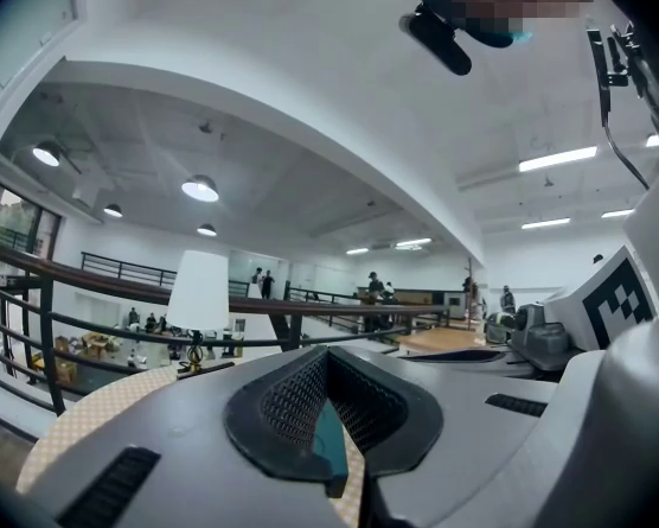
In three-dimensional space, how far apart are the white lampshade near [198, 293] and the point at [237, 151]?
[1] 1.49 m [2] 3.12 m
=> 2
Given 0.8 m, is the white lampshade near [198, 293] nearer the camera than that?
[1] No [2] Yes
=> 2
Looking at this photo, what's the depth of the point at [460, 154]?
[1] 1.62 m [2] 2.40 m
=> 2
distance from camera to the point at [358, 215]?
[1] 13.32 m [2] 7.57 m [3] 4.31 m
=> 3
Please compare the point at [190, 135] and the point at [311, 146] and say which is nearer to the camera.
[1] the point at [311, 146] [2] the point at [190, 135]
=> 1
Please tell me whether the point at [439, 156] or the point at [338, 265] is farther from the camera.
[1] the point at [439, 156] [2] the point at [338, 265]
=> 2
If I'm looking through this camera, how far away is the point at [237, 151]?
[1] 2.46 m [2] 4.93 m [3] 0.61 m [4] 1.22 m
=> 1
